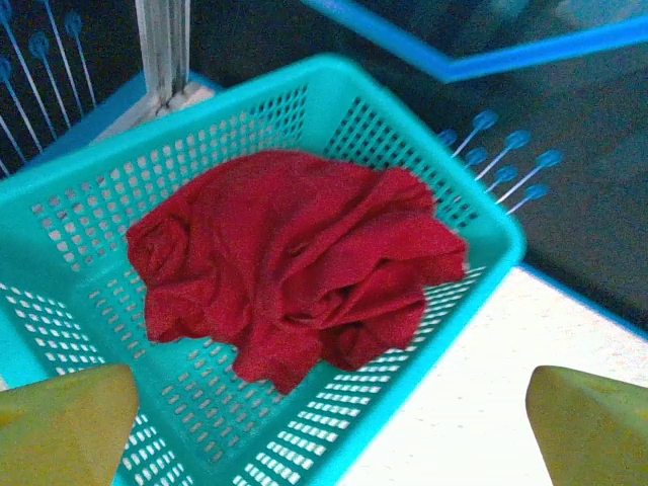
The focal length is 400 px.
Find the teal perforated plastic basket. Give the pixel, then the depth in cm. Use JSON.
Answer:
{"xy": [204, 142], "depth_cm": 32.2}

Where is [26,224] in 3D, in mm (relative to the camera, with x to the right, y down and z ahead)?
(-186, -11, 244)

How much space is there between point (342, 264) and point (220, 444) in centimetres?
16.5

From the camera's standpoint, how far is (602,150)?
350 millimetres

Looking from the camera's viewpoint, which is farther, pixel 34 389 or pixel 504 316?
pixel 504 316

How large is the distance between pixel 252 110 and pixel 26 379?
250 millimetres

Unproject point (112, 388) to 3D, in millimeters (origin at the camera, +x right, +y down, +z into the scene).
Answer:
(-46, 32, 85)

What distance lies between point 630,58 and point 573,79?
1.44 inches

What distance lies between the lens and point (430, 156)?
366mm

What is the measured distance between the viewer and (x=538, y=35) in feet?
1.001

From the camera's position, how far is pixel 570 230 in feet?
1.401

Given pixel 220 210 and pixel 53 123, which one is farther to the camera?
pixel 53 123

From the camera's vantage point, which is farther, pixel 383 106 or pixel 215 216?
pixel 383 106

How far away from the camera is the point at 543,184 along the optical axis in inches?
15.72

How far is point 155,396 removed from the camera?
0.296 m

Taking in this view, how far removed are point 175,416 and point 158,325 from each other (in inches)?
2.75

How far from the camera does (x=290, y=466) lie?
0.241 m

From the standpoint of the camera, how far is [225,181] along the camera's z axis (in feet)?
1.063
